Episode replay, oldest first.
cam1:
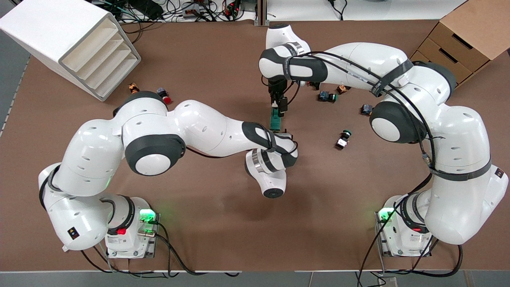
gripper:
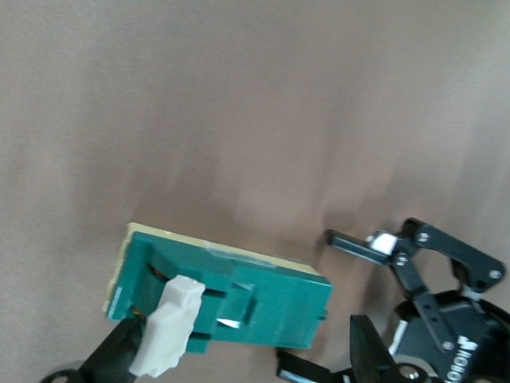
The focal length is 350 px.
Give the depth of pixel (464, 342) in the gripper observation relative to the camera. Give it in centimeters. 19.9 centimetres
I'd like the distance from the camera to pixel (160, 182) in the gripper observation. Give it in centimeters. 18.6 centimetres
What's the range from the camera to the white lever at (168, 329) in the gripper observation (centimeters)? 12.8 centimetres
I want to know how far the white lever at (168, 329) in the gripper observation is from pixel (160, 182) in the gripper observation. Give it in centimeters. 8.2 centimetres
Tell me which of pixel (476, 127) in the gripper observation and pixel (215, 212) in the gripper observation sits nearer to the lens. pixel (215, 212) in the gripper observation
